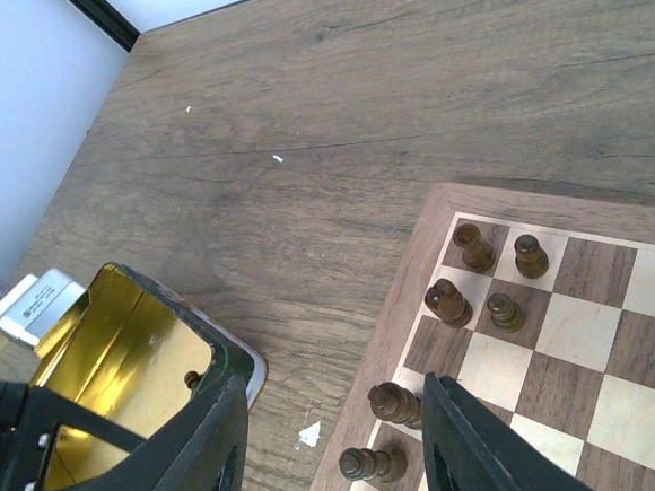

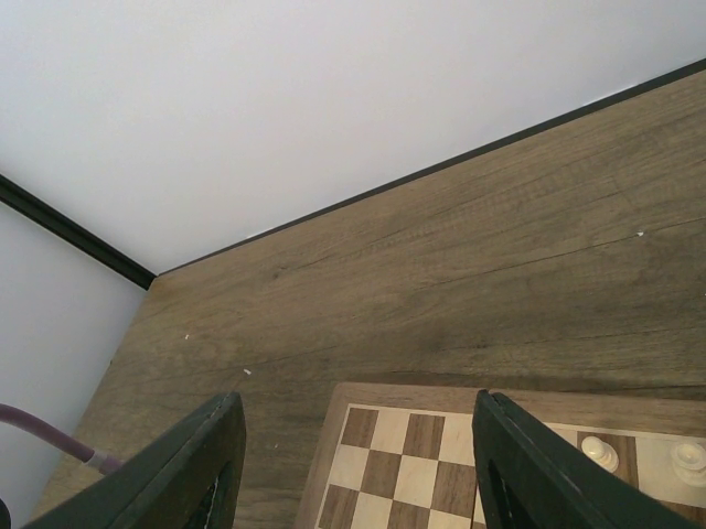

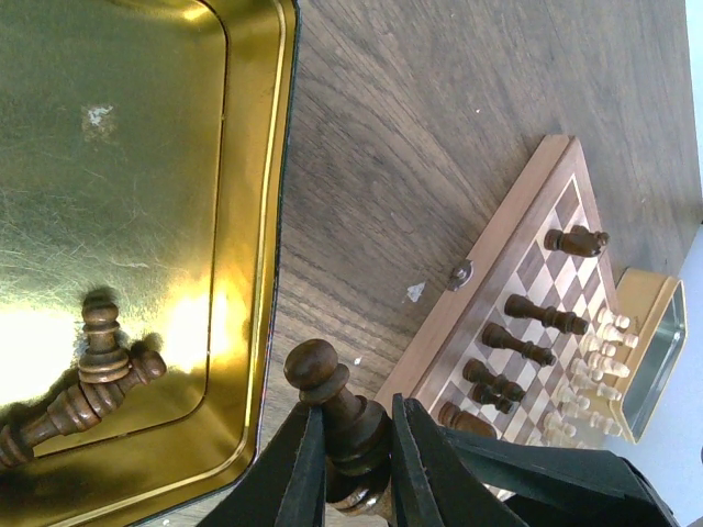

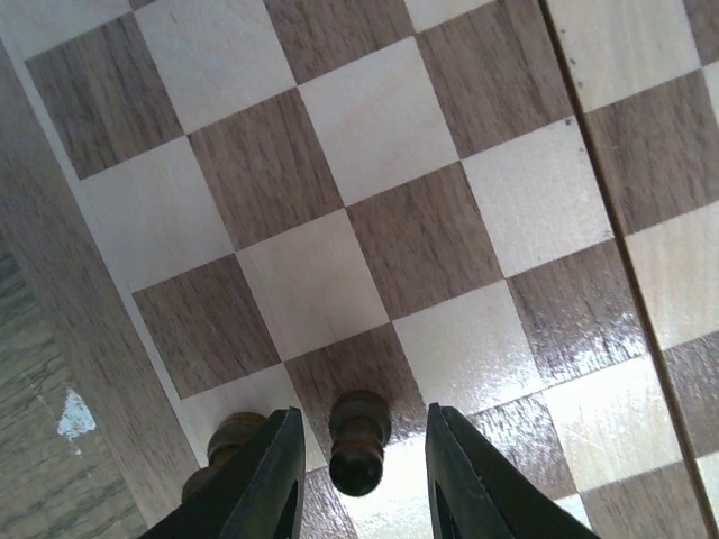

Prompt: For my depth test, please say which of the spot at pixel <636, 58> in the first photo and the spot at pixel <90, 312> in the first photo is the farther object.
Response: the spot at pixel <90, 312> in the first photo

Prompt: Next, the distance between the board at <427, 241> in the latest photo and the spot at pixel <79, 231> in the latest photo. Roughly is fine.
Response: 0.09 meters

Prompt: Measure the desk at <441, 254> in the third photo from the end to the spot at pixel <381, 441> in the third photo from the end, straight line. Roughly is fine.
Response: 0.20 meters

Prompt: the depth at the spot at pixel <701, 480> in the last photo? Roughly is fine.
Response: 0.11 meters

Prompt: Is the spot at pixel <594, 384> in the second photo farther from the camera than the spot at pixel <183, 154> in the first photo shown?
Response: nope

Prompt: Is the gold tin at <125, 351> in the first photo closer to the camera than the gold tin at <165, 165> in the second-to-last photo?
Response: nope

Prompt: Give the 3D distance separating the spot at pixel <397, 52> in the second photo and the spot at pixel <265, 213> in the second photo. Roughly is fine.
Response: 0.34 meters

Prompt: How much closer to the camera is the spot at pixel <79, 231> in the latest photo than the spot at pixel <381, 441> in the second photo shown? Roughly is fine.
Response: 0.22 meters

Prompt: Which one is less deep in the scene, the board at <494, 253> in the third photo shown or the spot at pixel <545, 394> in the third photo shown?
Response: the board at <494, 253> in the third photo shown

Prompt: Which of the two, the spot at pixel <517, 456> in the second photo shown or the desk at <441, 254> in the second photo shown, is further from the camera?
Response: the desk at <441, 254> in the second photo shown

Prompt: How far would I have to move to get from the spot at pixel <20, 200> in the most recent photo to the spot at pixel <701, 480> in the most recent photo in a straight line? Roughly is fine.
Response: 0.19 meters

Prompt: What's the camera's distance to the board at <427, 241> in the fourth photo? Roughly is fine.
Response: 0.11 meters

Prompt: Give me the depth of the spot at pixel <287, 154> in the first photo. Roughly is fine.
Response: 0.40 meters

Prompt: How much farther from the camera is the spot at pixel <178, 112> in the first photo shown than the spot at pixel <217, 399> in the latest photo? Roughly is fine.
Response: 0.41 meters

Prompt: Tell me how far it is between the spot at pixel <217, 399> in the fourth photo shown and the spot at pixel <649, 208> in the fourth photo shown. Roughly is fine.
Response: 0.12 meters

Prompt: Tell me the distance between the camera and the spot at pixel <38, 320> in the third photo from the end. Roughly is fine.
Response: 0.74 meters

